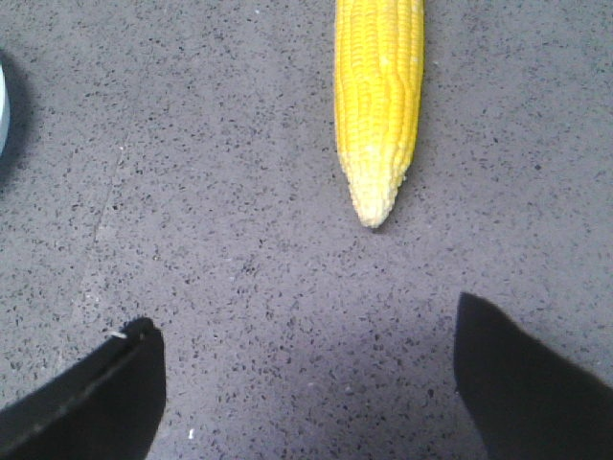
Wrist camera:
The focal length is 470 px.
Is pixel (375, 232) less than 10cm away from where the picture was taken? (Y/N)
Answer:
N.
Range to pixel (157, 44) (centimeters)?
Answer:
31.2cm.
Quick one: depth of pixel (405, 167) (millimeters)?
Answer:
237mm.
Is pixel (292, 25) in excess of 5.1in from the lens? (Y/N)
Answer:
Y.
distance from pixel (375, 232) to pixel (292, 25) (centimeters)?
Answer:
15.9cm.
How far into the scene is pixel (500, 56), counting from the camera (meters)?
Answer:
0.302m.
